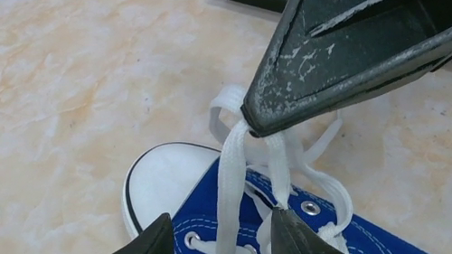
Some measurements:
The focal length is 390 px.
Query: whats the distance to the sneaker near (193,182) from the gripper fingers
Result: About 0.082m from the sneaker near (193,182).
